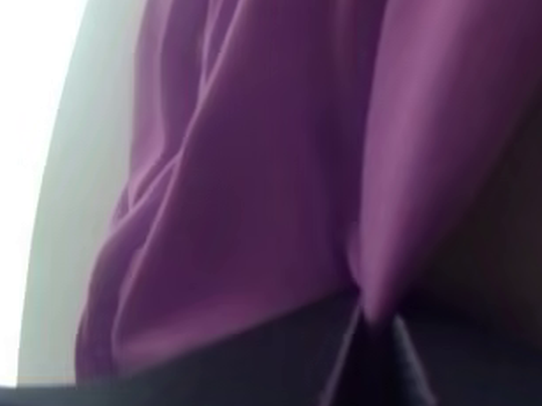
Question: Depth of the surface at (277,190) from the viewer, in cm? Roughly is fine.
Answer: Around 13cm.

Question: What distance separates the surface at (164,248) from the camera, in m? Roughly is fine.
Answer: Around 0.15m.

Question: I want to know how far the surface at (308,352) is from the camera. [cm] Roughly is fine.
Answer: Around 7cm.

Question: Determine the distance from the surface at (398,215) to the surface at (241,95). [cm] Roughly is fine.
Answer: Around 6cm.

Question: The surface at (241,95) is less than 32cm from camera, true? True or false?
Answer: True.

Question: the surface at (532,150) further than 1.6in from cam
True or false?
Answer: True.

